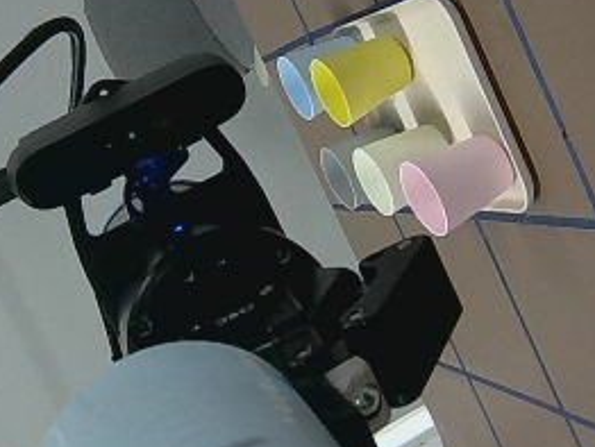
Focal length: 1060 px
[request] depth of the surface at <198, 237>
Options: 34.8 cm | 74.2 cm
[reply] 34.8 cm
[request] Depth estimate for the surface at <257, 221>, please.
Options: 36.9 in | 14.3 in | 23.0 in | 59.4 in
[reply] 14.3 in
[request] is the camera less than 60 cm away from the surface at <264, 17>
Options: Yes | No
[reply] No
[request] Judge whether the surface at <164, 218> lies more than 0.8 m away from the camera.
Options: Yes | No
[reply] No
